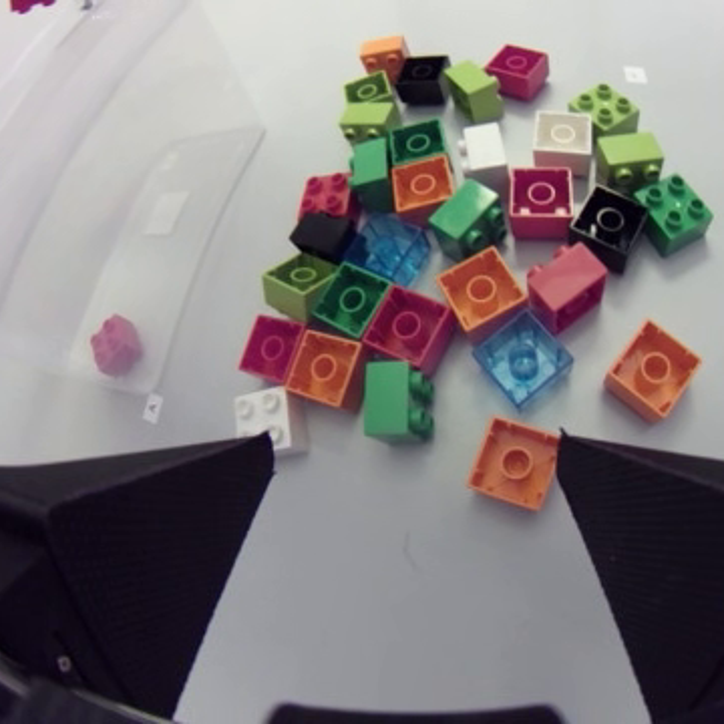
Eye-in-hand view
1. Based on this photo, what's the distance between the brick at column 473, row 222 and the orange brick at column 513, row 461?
roughly 109 millimetres
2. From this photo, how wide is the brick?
roughly 36 millimetres
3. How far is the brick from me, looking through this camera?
roughly 207 millimetres
